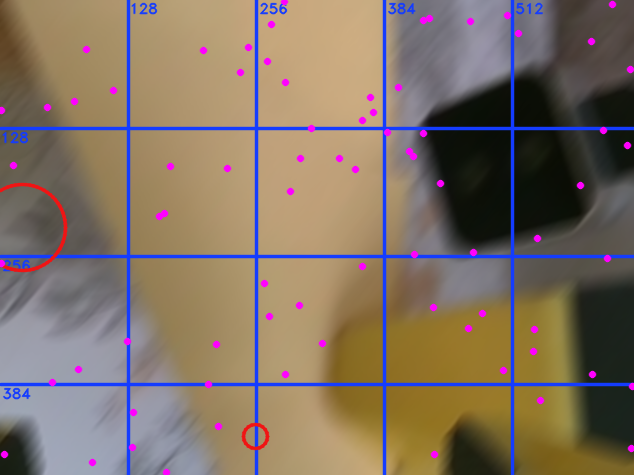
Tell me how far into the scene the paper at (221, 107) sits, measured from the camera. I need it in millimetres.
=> 115 millimeters.
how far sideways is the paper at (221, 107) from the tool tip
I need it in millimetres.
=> 3 millimeters to the left.
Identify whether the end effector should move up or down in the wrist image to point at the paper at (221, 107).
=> Up.
